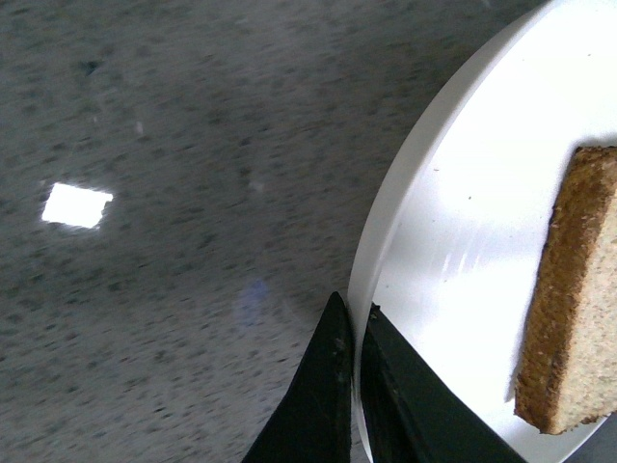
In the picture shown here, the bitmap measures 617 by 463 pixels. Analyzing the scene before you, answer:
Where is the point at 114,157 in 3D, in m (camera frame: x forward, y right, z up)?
(0.107, -0.054, 0.022)

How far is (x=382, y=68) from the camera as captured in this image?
0.13 m

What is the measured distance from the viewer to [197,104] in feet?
0.37

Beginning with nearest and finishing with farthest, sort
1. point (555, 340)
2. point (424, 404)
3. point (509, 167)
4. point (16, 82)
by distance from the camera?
point (424, 404)
point (16, 82)
point (509, 167)
point (555, 340)

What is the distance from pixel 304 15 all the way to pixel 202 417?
138 mm

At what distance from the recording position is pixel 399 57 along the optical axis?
133 millimetres

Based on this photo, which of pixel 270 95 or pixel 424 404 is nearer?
pixel 424 404

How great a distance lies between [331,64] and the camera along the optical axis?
12.4cm

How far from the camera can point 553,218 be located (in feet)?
0.45

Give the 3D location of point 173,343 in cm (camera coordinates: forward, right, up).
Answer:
(12.6, -4.4, -3.5)

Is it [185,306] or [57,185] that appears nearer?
[57,185]

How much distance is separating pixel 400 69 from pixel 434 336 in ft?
0.30

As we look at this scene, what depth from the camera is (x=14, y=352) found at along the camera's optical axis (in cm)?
10.9

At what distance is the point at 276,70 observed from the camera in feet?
0.39

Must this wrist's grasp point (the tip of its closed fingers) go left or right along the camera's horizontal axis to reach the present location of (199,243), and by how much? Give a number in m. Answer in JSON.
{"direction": "left", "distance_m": 0.045}

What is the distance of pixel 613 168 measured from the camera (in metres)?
0.12

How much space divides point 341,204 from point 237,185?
3.8 cm

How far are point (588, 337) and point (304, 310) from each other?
10.3cm

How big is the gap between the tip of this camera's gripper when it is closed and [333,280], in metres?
0.04

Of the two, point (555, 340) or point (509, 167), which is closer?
point (509, 167)

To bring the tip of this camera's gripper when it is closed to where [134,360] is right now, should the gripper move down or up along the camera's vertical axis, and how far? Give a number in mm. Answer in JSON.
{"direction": "down", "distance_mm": 21}

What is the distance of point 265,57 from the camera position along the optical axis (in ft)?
0.38

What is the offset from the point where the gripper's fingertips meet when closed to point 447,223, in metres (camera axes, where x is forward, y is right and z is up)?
(0.012, 0.031, 0.022)

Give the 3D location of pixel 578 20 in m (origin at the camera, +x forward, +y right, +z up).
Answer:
(0.103, 0.073, 0.058)

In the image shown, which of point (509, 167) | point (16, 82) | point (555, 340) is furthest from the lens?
point (555, 340)

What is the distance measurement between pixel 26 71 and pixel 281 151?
0.07m

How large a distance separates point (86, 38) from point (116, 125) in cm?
2.2
